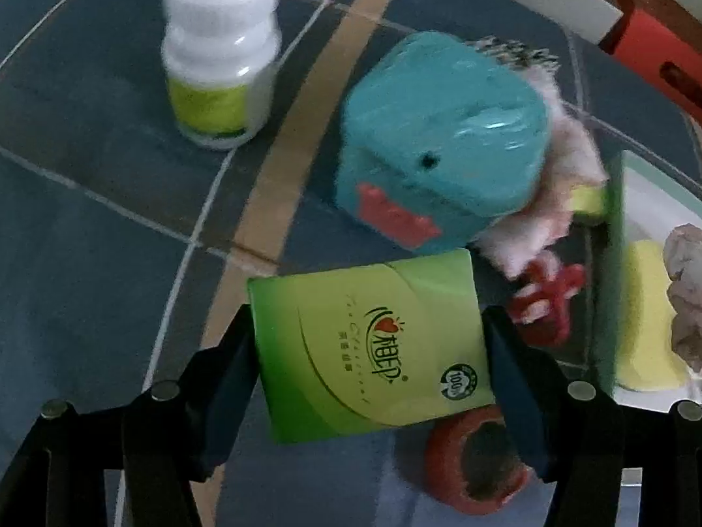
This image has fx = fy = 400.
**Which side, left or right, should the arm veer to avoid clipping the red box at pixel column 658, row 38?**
Left

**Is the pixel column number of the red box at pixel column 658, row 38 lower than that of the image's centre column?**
No

